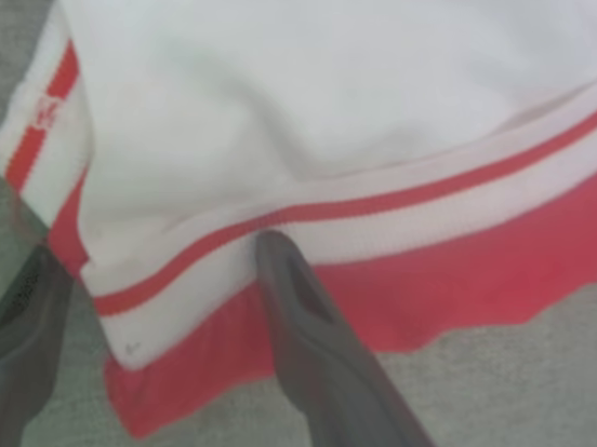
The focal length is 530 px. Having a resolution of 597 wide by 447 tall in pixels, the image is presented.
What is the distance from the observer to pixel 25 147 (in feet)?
0.26

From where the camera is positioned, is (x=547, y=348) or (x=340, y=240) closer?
(x=340, y=240)

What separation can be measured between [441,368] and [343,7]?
85mm

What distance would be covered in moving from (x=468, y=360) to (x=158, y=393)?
76 millimetres

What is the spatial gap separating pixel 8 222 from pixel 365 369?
60 mm

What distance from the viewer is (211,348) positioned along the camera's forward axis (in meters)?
0.10

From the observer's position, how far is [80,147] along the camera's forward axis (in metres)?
0.08

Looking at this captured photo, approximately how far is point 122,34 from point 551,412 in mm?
144

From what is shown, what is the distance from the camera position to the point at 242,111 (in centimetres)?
9.3

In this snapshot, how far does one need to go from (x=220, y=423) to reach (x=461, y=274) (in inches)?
2.42

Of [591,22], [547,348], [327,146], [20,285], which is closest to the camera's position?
[20,285]

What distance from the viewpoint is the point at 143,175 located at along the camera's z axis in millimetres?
86

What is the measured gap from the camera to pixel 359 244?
0.11 meters

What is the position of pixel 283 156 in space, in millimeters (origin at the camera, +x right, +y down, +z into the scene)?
(-3, -13, 100)

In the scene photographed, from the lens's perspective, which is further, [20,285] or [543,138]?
[543,138]

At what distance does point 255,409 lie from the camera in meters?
0.11

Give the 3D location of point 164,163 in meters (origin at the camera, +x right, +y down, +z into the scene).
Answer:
(-0.022, -0.010, 0.087)

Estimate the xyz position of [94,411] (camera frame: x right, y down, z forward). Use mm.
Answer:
(-38, 36, 95)

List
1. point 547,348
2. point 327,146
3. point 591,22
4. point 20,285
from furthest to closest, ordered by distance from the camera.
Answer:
point 547,348
point 591,22
point 327,146
point 20,285

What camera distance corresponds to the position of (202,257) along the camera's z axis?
0.10 m

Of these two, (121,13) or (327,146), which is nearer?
(121,13)

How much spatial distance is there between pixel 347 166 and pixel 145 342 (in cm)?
5.2

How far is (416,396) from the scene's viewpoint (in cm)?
13.1
